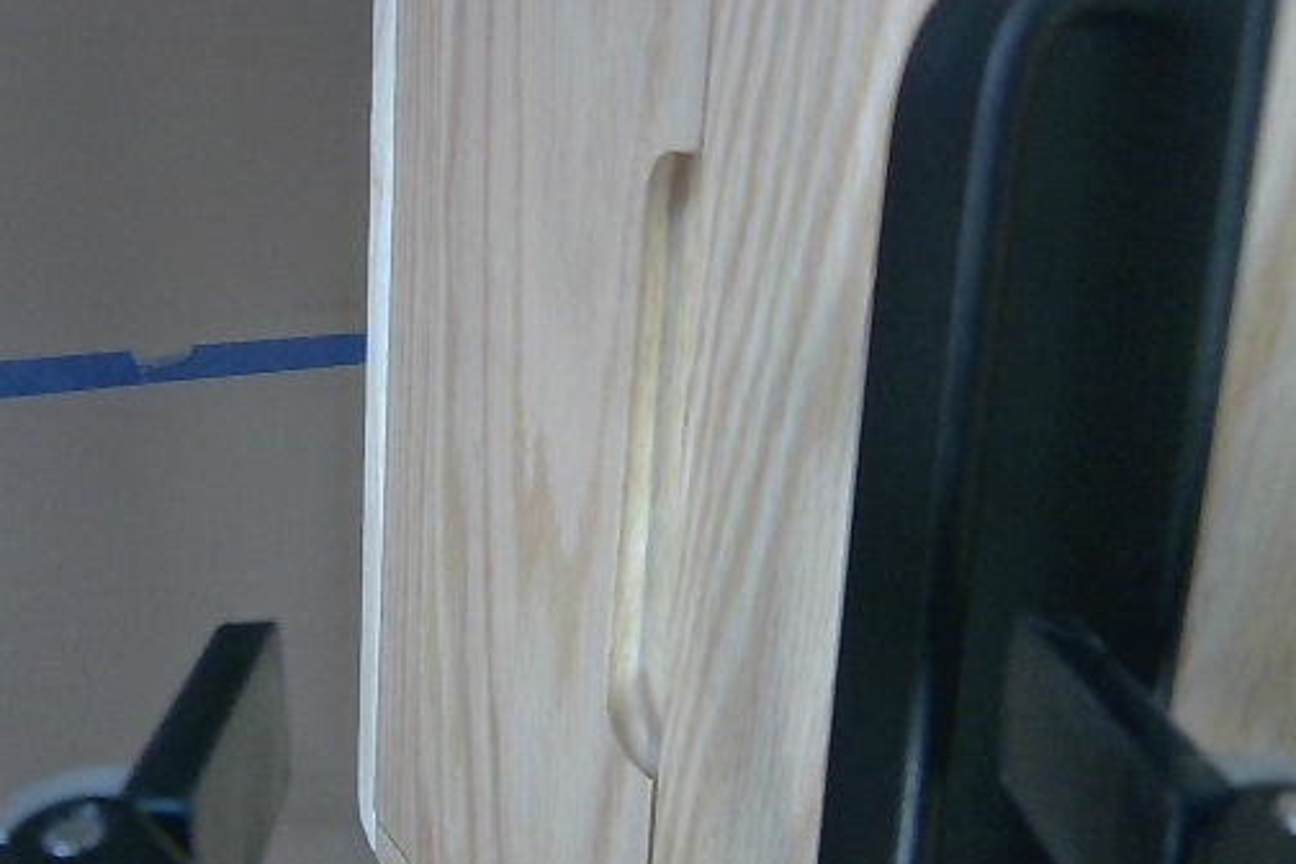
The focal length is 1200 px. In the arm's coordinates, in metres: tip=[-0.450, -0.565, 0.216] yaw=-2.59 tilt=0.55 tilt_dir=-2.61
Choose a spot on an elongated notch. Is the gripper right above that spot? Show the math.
Elongated notch: pixel (649, 469)
Going straight down, the gripper lands at: (215, 360)
Error right in the image ≈ 0.047 m
Error up in the image ≈ -0.001 m
Image right, in the arm's axes = (cos(yaw), sin(yaw)) = (cos(-2.59), sin(-2.59)) = (-0.852, -0.524)
Image up, in the arm's axes = (-sin(yaw), cos(yaw)) = (0.524, -0.852)
Move = error right × image right + error up × image up = 0.047 × (-0.852, -0.524) + (-0.001) × (0.524, -0.852) = (-0.041, -0.024) m
Target = tip + move = (-0.450, -0.565) + (-0.041, -0.024) = (-0.491, -0.589) m
Distance to move = √((-0.041)² + (-0.024)²) = 0.048 m
Lined up (within 0.02 m)? 0.048 ≥ 0.02, so no
